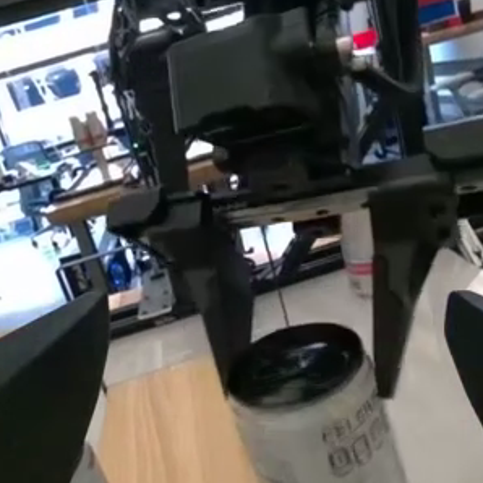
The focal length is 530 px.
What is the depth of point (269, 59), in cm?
18.7
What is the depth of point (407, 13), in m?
0.676
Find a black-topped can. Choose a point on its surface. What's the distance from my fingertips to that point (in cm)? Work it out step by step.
Where the fingertips would meet: pixel (277, 316), depth ≈ 11.0 cm
Black-topped can: pixel (308, 407), depth ≈ 18.3 cm
Forward = object depth − fingertip depth = 18.3 − 11.0 = 7.3 cm
Right of the fingertips ≈ 1.8 cm
Down from the fingertips ≈ 4.5 cm
Distance = √(forward² + right² + down²) = √(7.3² + 1.8² + 4.5²) = 8.8 cm
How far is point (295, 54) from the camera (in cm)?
18.8
